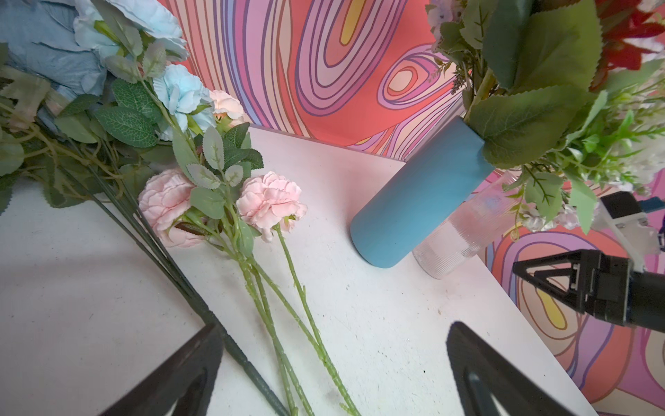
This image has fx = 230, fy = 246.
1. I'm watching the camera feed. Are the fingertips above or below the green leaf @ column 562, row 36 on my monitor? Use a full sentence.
The fingertips appear below the green leaf @ column 562, row 36 in the shot.
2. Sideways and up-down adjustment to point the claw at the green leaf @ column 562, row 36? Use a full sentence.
The horizontal and vertical correction to target the green leaf @ column 562, row 36 is 155 millimeters right and 112 millimeters up.
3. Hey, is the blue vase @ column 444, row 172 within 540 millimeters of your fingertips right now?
Yep
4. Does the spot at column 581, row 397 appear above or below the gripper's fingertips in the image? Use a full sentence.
In the image, the spot at column 581, row 397 is below the gripper's fingertips.
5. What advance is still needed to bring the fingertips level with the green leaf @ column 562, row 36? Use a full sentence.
The approach depth from the fingertips to the green leaf @ column 562, row 36 is about 123 millimeters.
